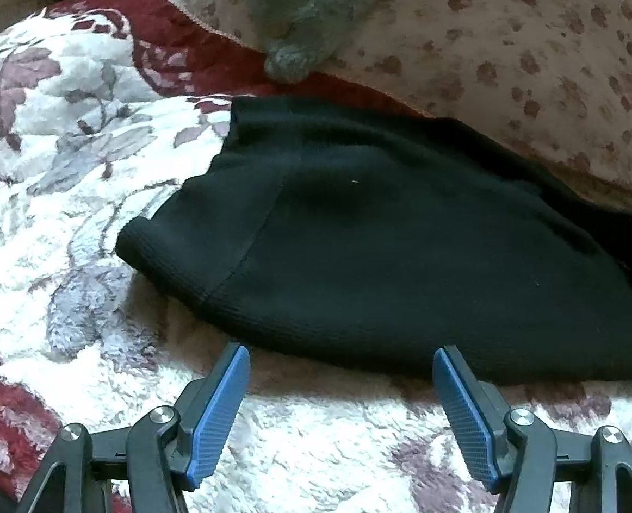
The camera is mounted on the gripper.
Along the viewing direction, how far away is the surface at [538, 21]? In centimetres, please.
approximately 27.3 cm
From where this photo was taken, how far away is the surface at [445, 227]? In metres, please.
approximately 0.184 m
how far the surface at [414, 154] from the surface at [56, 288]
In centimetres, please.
approximately 24.7 cm
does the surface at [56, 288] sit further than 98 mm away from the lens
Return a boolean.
true
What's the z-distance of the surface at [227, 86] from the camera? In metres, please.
approximately 0.360 m
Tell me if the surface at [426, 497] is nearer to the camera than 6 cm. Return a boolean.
false
